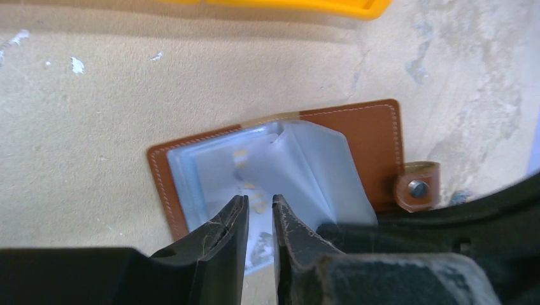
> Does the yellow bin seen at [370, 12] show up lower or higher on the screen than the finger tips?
higher
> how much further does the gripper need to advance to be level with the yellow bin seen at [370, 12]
10.2 centimeters
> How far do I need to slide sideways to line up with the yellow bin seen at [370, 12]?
right 6.9 centimeters
